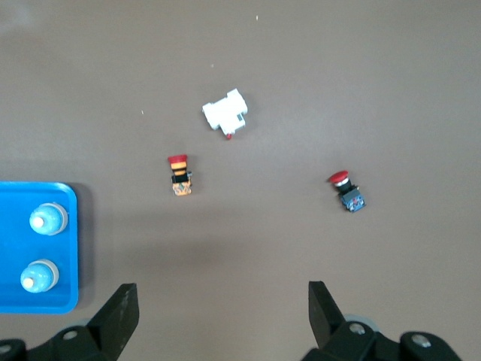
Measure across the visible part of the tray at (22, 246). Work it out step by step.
Physical size ≈ 26.4 cm
Edge pixels: (39, 182), (39, 313)
Size in the image = 313 - 182 = 131 px
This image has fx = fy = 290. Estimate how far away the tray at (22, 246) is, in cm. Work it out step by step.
Depth = focal length · physical size / size in the image = 290 · 26.4 / 131 = 58.4 cm
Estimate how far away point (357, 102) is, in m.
0.569
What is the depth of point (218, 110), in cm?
54.2
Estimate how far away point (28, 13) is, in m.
0.570
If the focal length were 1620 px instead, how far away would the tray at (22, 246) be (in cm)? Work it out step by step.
Depth = focal length · physical size / size in the image = 1620 · 26.4 / 131 = 326.5 cm
